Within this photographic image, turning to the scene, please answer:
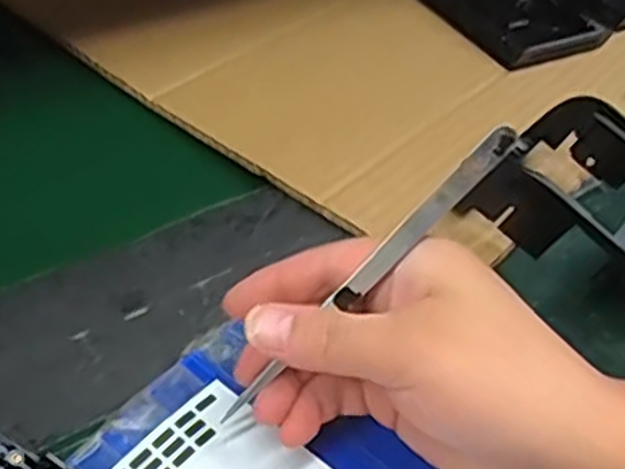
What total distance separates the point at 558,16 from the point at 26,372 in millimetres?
409

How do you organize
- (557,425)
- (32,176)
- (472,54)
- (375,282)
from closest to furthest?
(557,425) → (375,282) → (32,176) → (472,54)

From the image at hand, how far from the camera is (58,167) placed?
0.432 meters

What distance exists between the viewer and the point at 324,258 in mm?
282

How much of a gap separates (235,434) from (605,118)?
9.23 inches

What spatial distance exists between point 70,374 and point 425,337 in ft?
0.497

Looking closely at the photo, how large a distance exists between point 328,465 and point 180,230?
139mm

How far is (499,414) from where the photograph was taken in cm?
23.5

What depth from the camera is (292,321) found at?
258 mm

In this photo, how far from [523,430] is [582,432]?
16 mm

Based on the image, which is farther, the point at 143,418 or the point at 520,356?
the point at 143,418

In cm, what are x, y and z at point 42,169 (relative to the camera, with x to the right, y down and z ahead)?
(-14.5, -3.5, 43.2)

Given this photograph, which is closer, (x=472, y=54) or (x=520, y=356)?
(x=520, y=356)

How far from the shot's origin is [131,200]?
42.1cm

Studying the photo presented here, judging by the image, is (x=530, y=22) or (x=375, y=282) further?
(x=530, y=22)

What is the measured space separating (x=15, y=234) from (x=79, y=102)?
90mm

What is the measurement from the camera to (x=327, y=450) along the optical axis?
0.969 feet

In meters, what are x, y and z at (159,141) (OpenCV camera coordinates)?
(-0.082, -0.050, 0.437)

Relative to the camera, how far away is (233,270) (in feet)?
1.181

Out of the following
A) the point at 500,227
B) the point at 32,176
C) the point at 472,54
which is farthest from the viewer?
the point at 472,54

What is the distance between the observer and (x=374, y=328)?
0.244 m

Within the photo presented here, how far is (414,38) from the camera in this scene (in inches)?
21.00

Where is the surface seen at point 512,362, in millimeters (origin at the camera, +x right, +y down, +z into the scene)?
(57, 37, 237)
